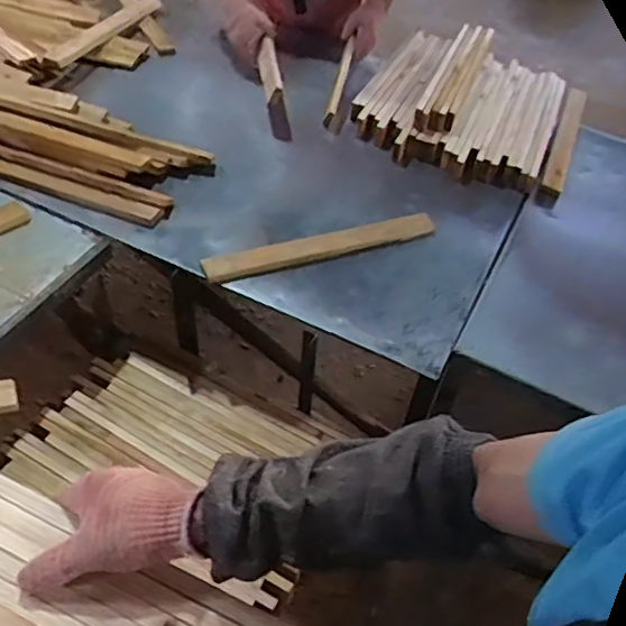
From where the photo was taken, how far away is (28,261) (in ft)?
3.852

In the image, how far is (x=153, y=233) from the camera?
4.042ft

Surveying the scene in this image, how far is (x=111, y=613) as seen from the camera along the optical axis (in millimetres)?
507

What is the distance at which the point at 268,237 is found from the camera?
130.4 centimetres

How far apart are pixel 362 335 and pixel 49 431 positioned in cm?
56.0

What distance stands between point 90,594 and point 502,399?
0.779 meters

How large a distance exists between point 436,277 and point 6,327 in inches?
29.62

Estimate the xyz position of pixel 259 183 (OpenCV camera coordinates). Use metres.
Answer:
(-0.109, -0.265, 1.352)

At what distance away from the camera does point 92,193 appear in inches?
50.89

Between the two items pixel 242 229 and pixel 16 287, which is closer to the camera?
pixel 16 287

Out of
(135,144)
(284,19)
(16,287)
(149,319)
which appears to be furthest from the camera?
(149,319)

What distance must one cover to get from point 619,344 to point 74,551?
40.10 inches

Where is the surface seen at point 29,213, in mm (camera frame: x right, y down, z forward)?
(-538, -189, 1254)

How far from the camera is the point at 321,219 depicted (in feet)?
4.496

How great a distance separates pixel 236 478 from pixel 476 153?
1.164m

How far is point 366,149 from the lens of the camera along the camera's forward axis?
1.504m

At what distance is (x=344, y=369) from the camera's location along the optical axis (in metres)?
1.929

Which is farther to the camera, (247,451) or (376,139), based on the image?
(376,139)

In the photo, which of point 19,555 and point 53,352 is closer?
point 19,555

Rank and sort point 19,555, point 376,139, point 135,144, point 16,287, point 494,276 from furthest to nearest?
point 376,139, point 135,144, point 494,276, point 16,287, point 19,555

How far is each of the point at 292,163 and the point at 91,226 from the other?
428 millimetres

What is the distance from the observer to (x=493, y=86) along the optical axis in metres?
1.727

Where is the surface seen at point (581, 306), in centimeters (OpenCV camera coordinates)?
(50.4, -1.2, 123.7)
